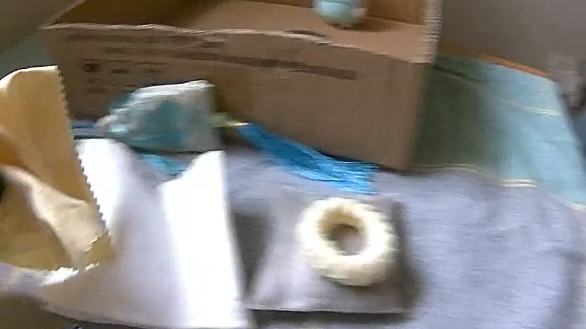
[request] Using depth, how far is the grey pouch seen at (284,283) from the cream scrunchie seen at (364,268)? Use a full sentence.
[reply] Taking depth into account, the grey pouch seen at (284,283) and the cream scrunchie seen at (364,268) are 3.6cm apart.
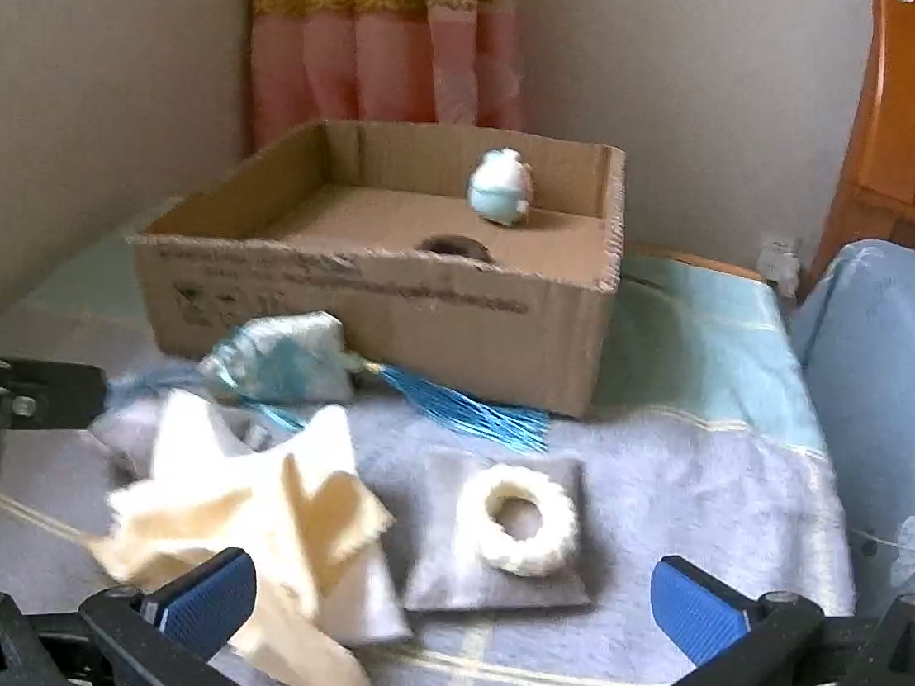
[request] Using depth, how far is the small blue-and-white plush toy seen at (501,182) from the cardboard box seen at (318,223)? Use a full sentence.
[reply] Taking depth into account, the small blue-and-white plush toy seen at (501,182) and the cardboard box seen at (318,223) are 14.0cm apart.
